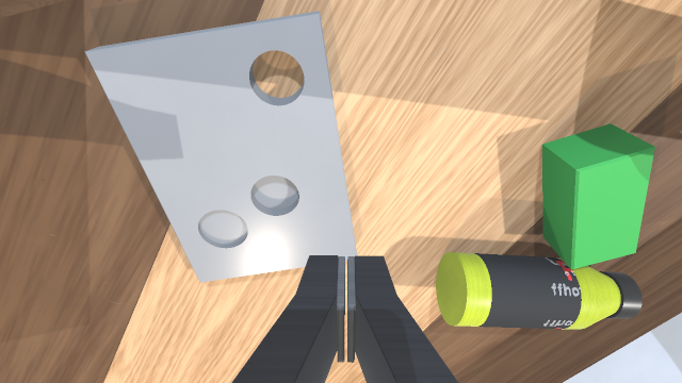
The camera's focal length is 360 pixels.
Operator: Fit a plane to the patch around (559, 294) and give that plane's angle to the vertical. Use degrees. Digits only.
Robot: 46
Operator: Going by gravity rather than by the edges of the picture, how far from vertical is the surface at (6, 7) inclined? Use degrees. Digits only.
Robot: 16
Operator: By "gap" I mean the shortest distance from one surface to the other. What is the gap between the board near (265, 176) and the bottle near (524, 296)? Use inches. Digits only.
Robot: 2.3
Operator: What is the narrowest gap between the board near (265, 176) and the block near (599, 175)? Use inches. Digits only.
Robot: 4.4
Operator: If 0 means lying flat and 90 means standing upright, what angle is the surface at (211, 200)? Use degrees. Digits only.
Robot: 0
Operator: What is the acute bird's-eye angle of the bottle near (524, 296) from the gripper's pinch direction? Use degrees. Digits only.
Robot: 8
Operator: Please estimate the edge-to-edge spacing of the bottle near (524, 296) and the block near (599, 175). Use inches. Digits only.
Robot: 0.2
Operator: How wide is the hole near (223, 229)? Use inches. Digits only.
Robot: 1.1
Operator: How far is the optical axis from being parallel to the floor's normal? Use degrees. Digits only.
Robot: 32
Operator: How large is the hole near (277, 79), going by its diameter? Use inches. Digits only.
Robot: 1.0
